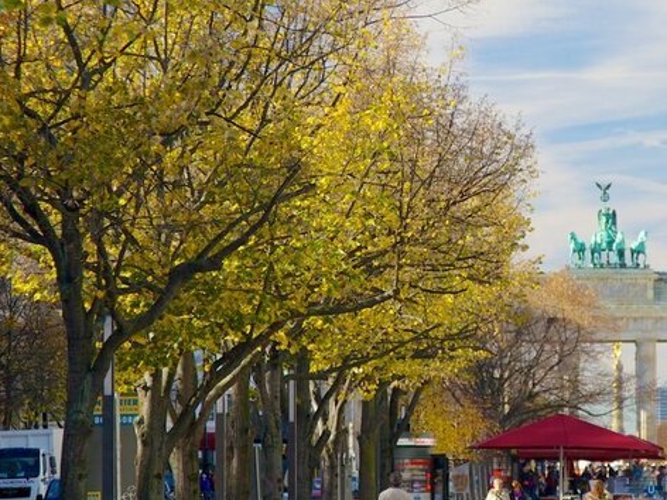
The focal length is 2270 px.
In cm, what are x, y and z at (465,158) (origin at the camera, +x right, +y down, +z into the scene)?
(223, -154, 3822)

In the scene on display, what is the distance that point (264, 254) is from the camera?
25013 mm

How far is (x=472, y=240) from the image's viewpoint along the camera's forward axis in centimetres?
3856

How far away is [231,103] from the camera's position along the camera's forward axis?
23.7 m

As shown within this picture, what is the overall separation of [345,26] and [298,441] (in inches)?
551

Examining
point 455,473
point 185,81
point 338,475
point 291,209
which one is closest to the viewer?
point 185,81

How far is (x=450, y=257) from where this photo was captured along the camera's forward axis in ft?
112

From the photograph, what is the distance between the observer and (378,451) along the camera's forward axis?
53.8 meters

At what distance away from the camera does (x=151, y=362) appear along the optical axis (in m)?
25.2

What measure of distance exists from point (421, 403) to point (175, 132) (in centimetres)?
5261

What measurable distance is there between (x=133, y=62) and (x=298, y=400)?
16.0 m

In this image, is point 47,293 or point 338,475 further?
point 338,475

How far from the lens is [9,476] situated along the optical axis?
225ft

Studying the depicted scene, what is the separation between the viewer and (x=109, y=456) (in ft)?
79.2

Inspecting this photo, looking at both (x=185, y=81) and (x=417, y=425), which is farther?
(x=417, y=425)

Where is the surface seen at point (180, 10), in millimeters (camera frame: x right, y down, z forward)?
(-1536, -2408, 23014)

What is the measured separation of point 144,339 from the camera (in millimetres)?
25155

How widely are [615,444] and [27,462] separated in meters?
25.2

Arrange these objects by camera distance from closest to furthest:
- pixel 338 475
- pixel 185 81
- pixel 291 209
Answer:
pixel 185 81 < pixel 291 209 < pixel 338 475

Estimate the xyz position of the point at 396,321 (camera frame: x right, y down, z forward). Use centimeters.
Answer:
(105, 119, 3782)

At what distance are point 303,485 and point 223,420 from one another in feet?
14.2

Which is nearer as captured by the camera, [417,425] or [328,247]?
[328,247]

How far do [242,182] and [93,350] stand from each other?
7.47ft
